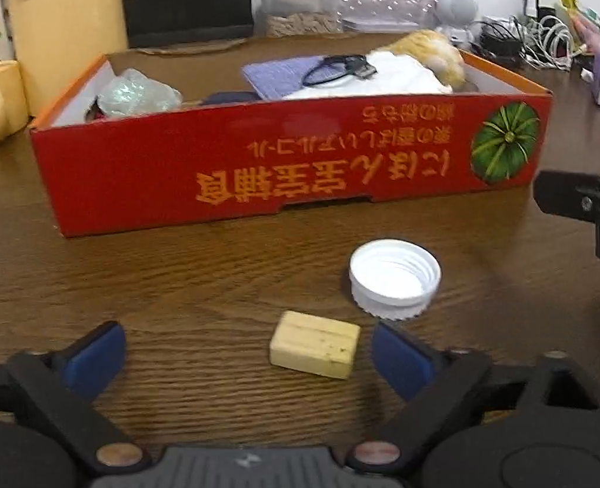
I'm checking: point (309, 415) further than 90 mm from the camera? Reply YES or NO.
YES
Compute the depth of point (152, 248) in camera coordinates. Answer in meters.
0.230 m
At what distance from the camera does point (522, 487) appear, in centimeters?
5.1 cm
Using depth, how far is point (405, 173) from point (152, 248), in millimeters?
154 mm
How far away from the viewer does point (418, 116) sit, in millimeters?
236 mm
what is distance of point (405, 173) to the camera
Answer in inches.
10.2 in
